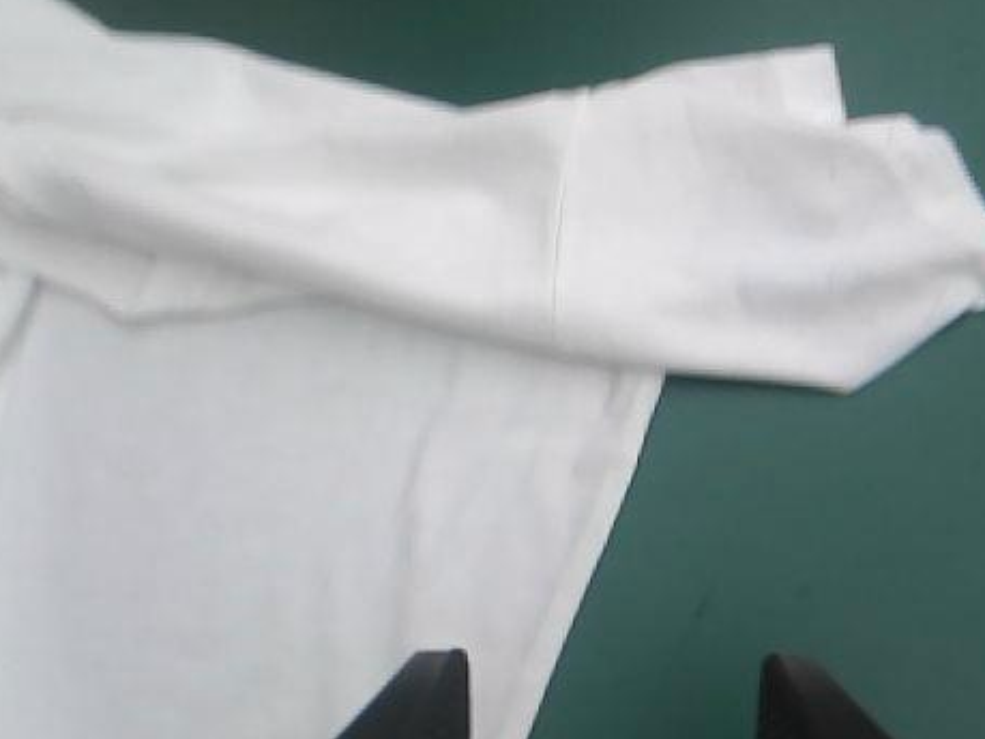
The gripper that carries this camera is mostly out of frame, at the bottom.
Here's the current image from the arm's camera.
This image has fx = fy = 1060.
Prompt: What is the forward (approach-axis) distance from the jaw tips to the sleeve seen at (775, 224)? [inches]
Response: 11.9

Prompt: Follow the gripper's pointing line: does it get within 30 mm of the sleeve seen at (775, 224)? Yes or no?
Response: no

